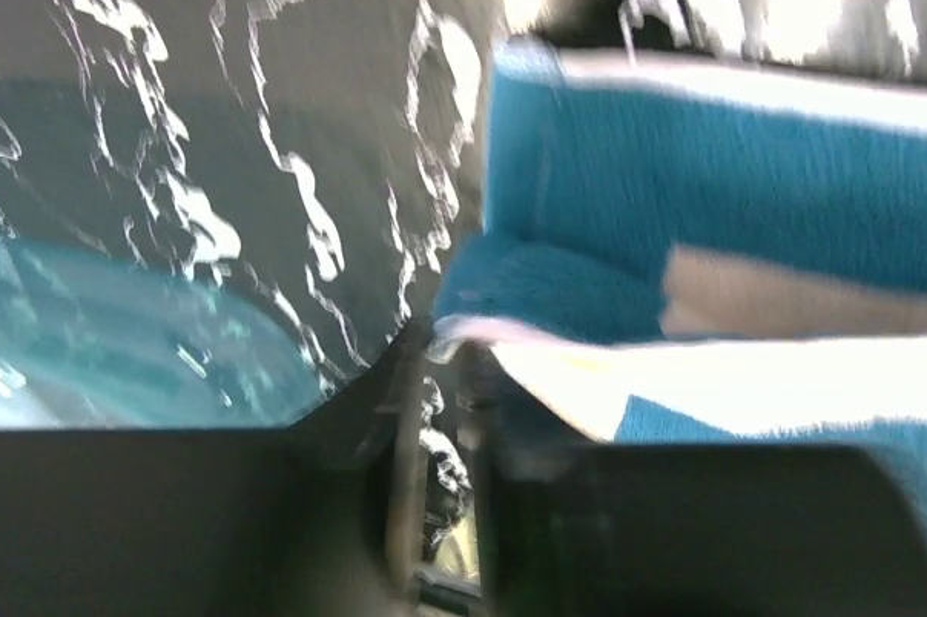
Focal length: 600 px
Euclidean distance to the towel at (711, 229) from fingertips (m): 0.072
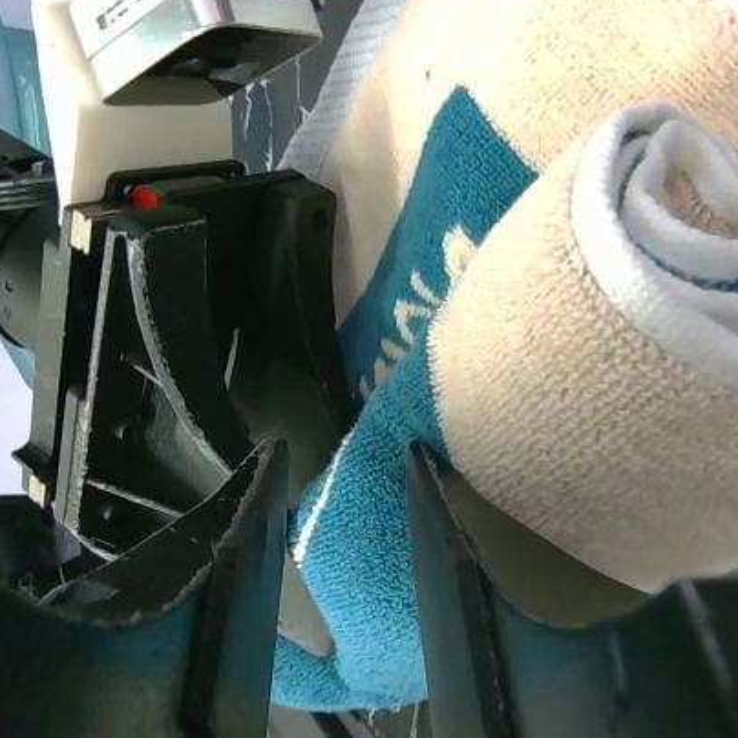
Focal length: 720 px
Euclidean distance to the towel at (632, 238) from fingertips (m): 0.071
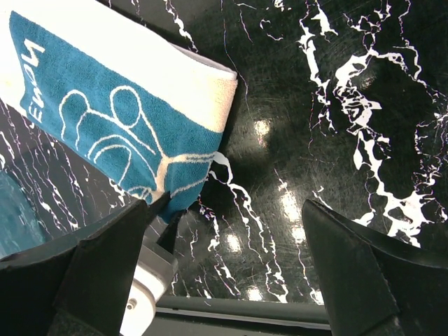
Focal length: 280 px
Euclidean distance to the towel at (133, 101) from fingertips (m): 0.189
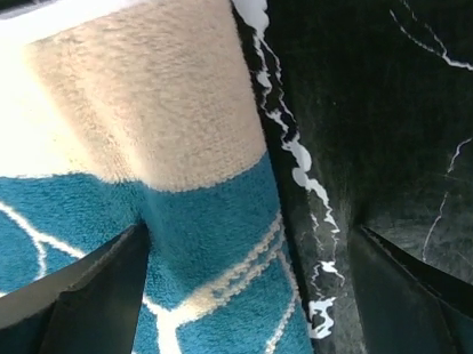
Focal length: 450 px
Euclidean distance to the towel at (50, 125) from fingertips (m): 0.071
